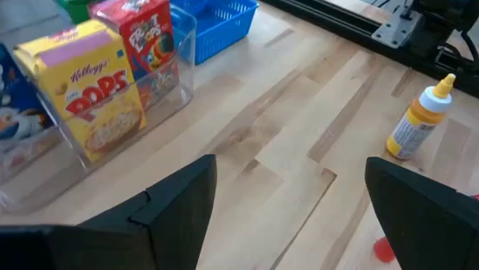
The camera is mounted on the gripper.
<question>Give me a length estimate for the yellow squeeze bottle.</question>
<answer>about 4.5 inches</answer>
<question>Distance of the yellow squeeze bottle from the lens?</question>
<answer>about 12.0 inches</answer>
